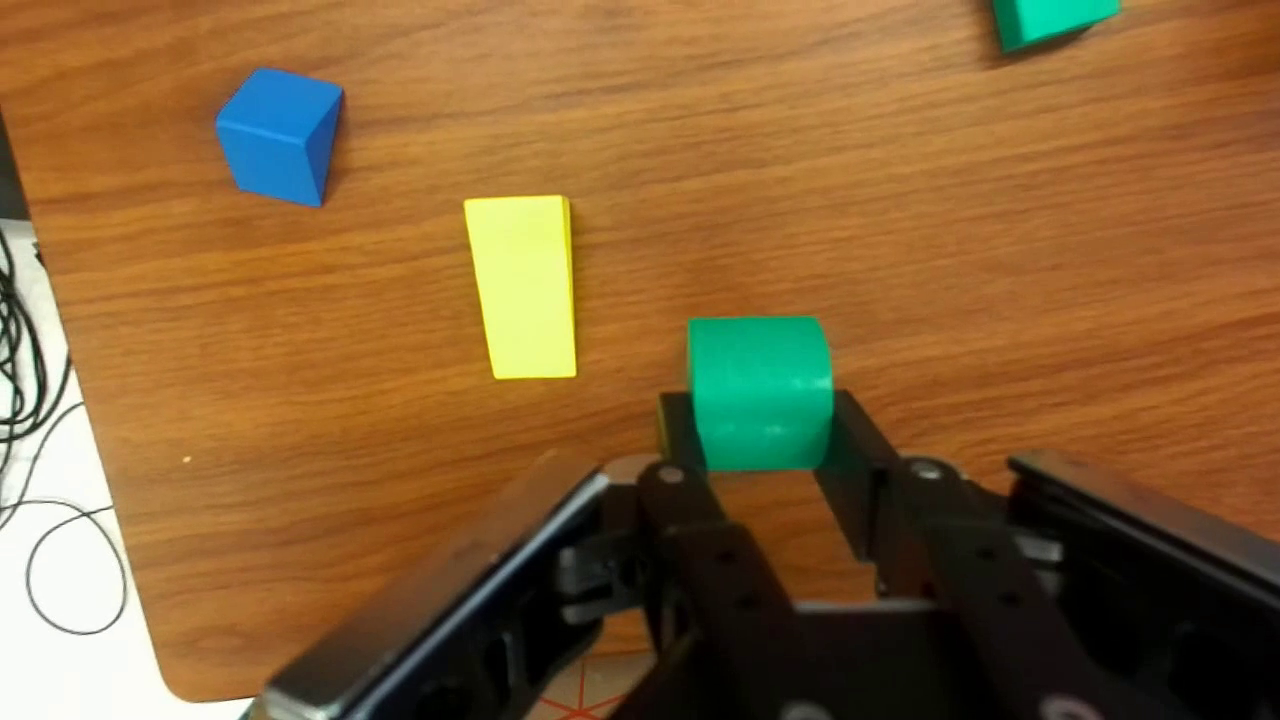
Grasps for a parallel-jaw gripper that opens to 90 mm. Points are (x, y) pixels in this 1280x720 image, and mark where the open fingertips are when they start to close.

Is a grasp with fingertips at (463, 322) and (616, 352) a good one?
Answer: No

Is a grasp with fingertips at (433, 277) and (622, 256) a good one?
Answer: Yes

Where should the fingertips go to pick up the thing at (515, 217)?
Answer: [[452, 281], [604, 281]]

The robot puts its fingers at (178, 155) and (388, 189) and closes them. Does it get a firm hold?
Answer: Yes

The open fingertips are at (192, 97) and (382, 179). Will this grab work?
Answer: Yes

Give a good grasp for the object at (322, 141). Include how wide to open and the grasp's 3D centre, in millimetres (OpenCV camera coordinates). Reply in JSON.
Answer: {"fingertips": [[212, 118], [363, 161]], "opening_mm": 53, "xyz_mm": [-119, -75, 248]}

